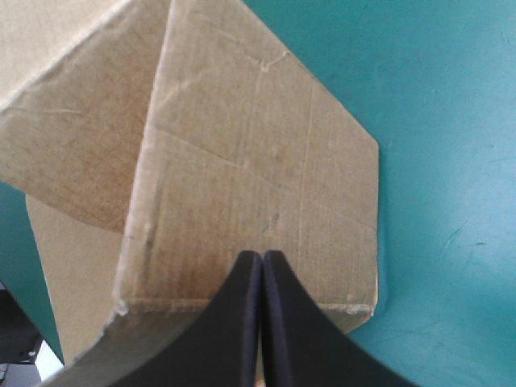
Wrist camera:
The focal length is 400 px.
Question: what move, relative to the hand itself, reaches the brown box near (259, 160)
Roughly is fine.
Answer: left by 0.00 metres, then up by 0.03 metres, then forward by 0.03 metres

